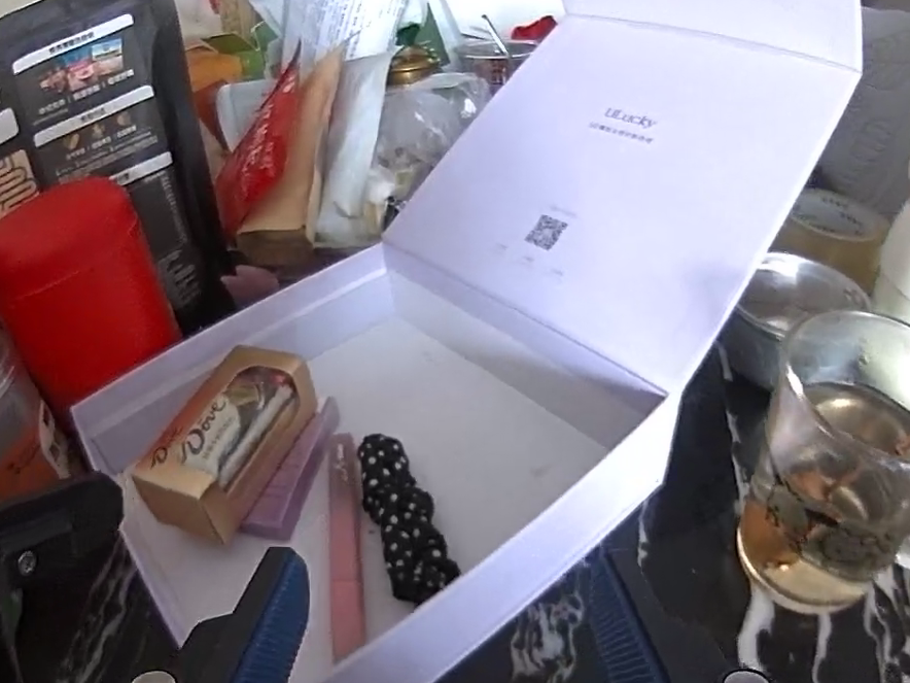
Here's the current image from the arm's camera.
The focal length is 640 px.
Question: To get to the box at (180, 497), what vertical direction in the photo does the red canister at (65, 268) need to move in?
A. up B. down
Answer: B.

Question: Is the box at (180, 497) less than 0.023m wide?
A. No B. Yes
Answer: A.

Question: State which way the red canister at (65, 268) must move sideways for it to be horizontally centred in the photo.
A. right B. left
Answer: A.

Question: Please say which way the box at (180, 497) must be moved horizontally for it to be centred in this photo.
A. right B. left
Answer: A.

